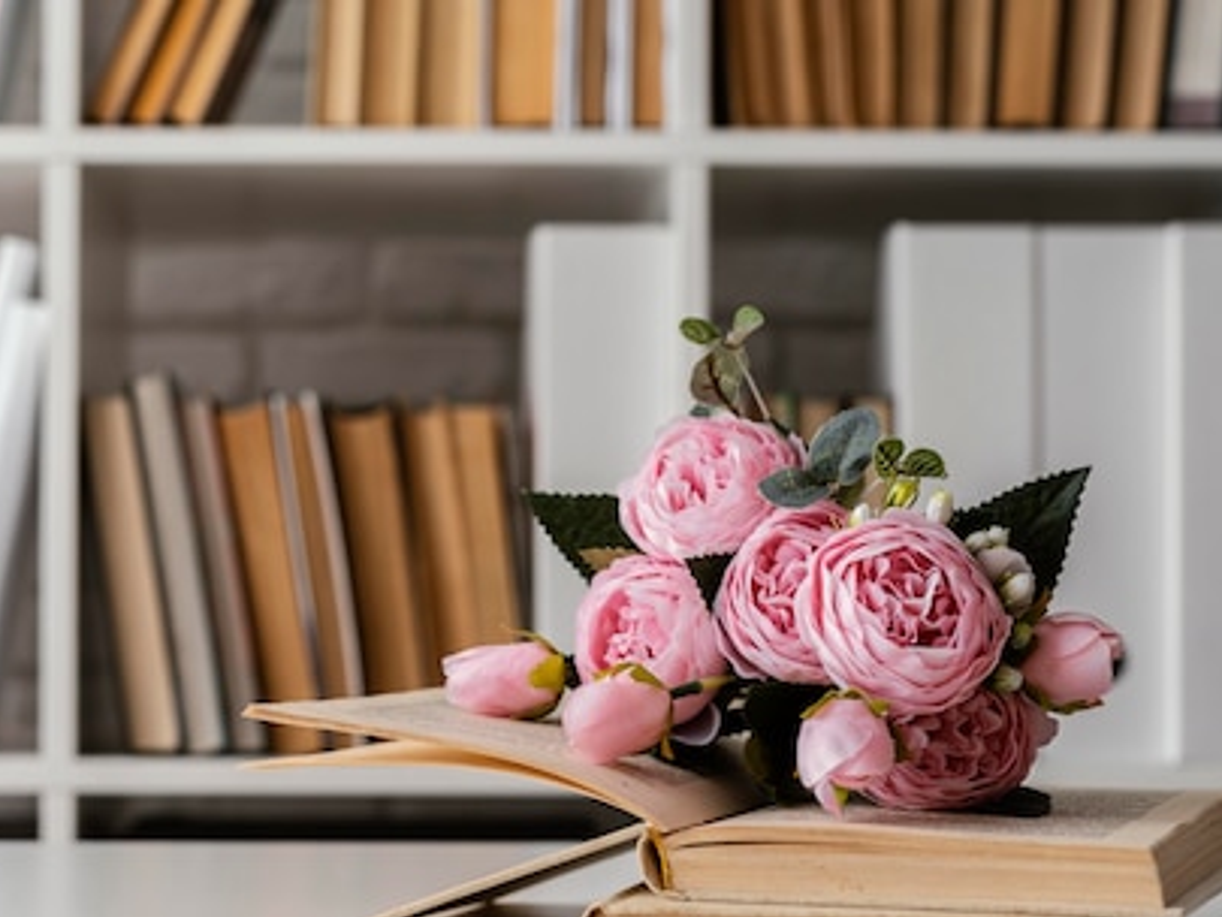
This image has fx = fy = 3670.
Prompt: width of the bouquet arrangement?
a) 0.345 metres b) 0.163 metres c) 0.077 metres d) 0.036 metres
Response: b

Prompt: Give the depth of the thick book at pixel x=819, y=846 relative to the camera.
a) 0.861 metres b) 1.822 metres
Response: a

Prompt: How far is the bouquet arrangement from where the picture was taken?
a) 0.425 metres b) 1.784 metres c) 0.871 metres
Response: c

